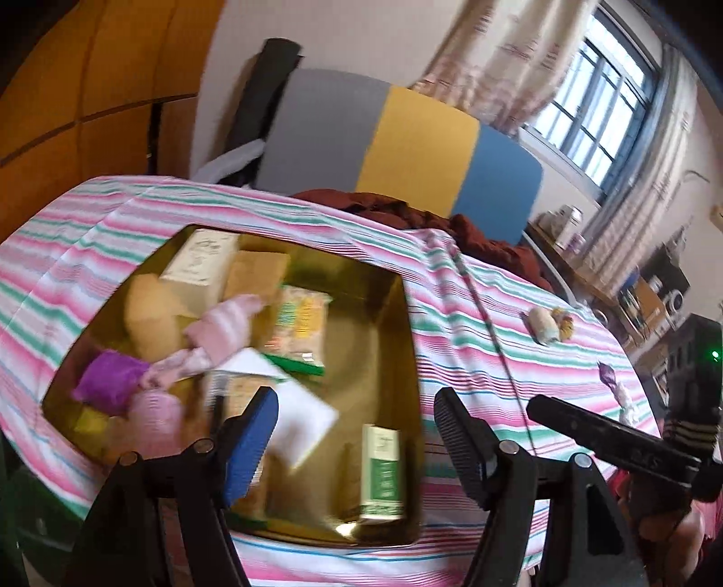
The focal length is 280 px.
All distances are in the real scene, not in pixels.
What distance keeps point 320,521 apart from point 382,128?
3.455 feet

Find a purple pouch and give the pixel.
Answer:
(110,381)

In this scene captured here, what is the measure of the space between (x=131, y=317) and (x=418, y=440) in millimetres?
231

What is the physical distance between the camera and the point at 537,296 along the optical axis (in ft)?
1.831

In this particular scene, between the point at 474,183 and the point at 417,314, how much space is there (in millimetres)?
860

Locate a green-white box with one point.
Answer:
[382,469]

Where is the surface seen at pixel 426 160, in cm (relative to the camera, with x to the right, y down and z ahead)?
(25.9, -56.7, 87.5)

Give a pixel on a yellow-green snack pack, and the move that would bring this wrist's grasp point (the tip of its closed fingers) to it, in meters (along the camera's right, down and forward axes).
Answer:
(298, 325), offset (-0.053, -0.026, 0.126)

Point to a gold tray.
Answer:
[388, 343]

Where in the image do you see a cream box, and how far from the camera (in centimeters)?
(201, 259), 23.9 centimeters

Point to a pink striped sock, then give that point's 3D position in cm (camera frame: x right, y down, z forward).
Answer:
[221,325], at (-10.5, 0.7, 20.0)

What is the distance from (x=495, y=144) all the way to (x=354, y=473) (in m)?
1.178

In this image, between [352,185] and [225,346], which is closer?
[225,346]

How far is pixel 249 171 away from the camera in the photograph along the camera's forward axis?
920 mm

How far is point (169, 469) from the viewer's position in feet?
0.201

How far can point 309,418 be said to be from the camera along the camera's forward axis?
0.616ft

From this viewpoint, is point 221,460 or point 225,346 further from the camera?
point 225,346

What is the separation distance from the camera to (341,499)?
6.67 inches

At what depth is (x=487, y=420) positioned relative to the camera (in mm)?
259

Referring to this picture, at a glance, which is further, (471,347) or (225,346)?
(471,347)

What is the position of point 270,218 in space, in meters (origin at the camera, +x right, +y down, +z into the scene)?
(-0.137, -0.157, 0.417)

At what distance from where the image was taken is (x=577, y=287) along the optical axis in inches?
40.65

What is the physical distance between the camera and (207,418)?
5.98 inches
